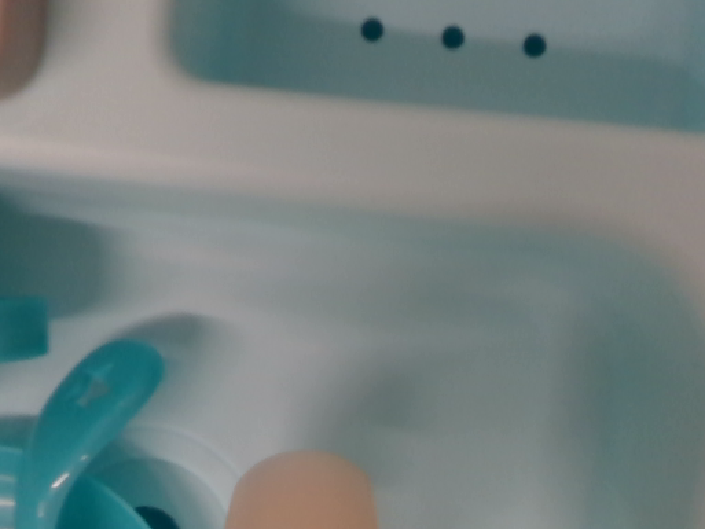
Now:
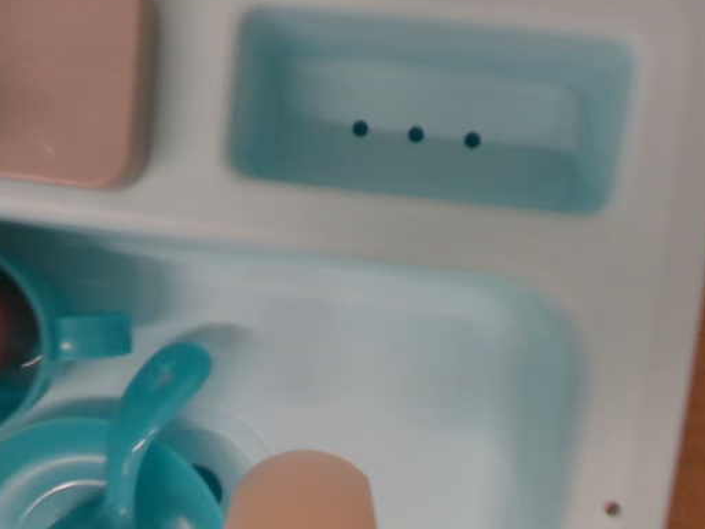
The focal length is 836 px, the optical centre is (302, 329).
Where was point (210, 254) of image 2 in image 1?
[163, 217]
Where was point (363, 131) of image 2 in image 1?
[377, 33]
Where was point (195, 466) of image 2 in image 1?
[142, 509]
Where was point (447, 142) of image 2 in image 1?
[498, 47]
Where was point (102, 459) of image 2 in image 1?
[11, 501]
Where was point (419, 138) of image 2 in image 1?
[458, 42]
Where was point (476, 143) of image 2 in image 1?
[540, 50]
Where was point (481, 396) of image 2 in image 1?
[538, 413]
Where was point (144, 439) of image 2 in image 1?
[68, 472]
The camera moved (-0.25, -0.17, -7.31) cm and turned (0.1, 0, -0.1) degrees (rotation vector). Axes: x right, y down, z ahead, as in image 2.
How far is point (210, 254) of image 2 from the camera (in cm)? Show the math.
Match in image 1: (163, 217)
Lens distortion: small
Corrected for the turn = (163, 217) rotated by (-0.1, 0, 0.1) degrees = (163, 218)
Parallax in x = 163 - 210 = -47 px
Pixels from centre = 163 - 302 = -139 px
Depth = (focal length · move right - pixels from centre · move ahead) / parallax = (836 · (-0.25) - (-139) · (-7.31)) / (-47) = (-209 - 1016.09) / (-47) = -1225.09 / (-47) = 26.1 cm
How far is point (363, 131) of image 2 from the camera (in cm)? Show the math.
Match in image 1: (377, 33)
Lens distortion: small
Corrected for the turn = (377, 33) rotated by (-0.1, 0, 0.1) degrees = (377, 35)
Parallax in y = 35 - 131 = -96 px
Pixels from centre = 35 - 329 = -294 px
Depth = (focal length · move down - pixels from centre · move ahead) / parallax = (836 · (-0.17) - (-294) · (-7.31)) / (-96) = (-142.12 - 2149.14) / (-96) = -2291.26 / (-96) = 23.9 cm
